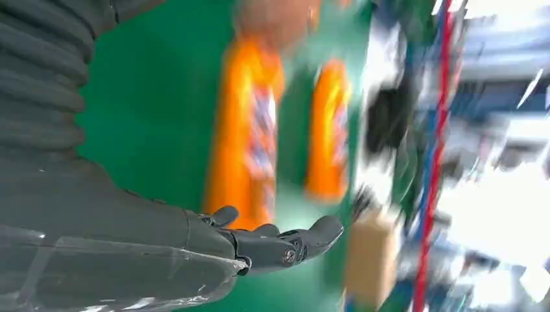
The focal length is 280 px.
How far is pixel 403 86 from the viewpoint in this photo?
0.97 meters

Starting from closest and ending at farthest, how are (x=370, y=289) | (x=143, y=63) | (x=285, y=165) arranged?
(x=143, y=63)
(x=285, y=165)
(x=370, y=289)

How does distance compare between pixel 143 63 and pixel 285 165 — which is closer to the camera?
pixel 143 63

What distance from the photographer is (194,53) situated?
1.102 ft

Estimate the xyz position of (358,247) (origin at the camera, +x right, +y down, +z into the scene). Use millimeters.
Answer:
(250, 267, 837)

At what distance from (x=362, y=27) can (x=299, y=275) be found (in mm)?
690

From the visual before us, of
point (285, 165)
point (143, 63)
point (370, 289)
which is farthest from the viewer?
point (370, 289)

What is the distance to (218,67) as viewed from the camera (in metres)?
0.37

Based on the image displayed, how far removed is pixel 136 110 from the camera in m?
0.28

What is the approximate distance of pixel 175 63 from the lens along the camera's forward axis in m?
0.32

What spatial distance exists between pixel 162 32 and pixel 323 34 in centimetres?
40.8

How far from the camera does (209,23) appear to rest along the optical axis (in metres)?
0.35

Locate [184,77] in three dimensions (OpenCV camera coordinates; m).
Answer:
(-0.106, -0.095, 0.328)

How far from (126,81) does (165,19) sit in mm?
83

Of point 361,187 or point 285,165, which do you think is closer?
point 285,165

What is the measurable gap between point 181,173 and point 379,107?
0.71m

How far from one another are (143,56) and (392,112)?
812 millimetres

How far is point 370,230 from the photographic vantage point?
0.83 meters

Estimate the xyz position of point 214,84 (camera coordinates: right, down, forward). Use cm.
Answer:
(-7.9, -9.6, 36.6)

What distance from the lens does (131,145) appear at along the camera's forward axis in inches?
11.15

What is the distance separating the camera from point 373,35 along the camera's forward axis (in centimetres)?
90.7

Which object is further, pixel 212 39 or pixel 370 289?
pixel 370 289

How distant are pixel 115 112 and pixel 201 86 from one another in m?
0.11
